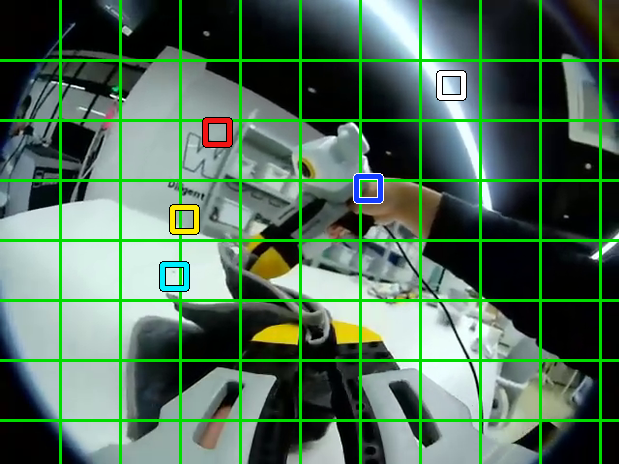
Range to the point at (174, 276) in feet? 1.2 feet
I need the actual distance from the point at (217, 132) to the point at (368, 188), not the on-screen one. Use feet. 9.3 feet
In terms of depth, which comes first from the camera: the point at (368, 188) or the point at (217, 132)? the point at (368, 188)
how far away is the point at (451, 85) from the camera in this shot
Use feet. 5.0 feet
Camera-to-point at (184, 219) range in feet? 7.8 feet
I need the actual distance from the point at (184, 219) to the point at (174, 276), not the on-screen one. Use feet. 8.1 feet
